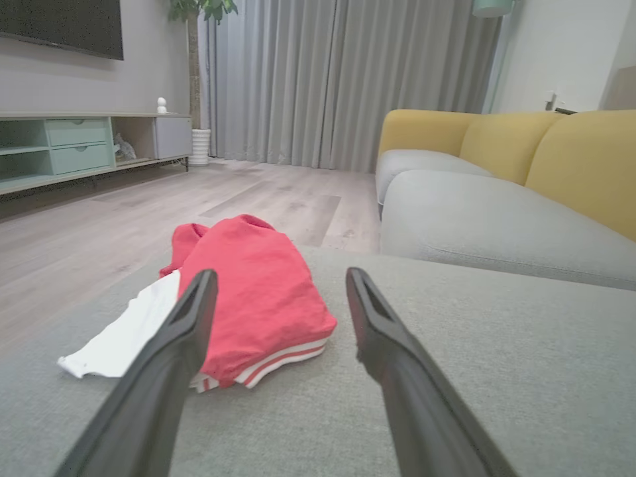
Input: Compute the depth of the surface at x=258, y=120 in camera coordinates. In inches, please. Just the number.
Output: 145.8
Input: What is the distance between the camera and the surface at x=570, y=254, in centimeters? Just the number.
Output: 67.3
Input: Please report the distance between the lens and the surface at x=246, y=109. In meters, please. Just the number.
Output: 3.687
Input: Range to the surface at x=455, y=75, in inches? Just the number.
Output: 131.4
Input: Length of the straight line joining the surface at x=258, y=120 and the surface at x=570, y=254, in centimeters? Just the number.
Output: 352.9
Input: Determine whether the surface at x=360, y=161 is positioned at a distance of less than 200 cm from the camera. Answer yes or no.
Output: no
